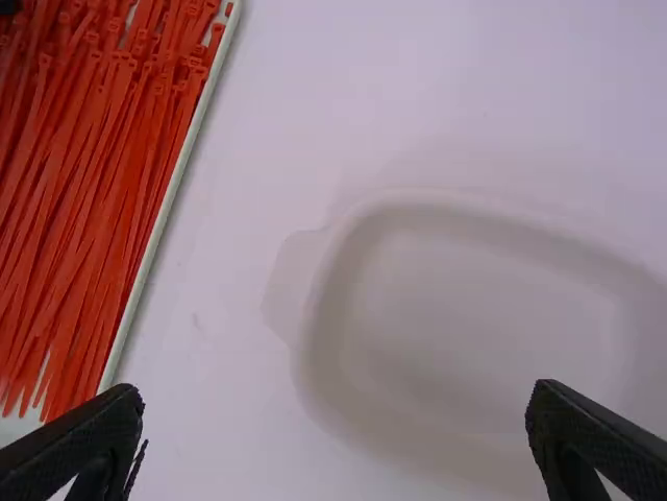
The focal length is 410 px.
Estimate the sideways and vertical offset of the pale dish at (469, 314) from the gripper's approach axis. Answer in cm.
right by 7.8, down by 6.3
